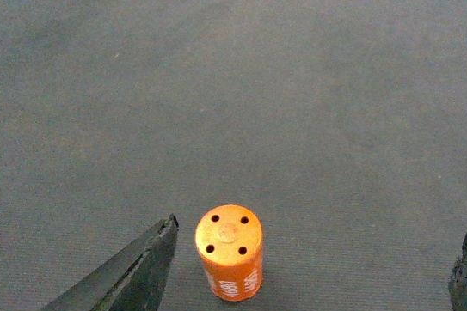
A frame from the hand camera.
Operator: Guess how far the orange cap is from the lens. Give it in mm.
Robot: 222 millimetres
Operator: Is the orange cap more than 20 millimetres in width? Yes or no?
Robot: Yes
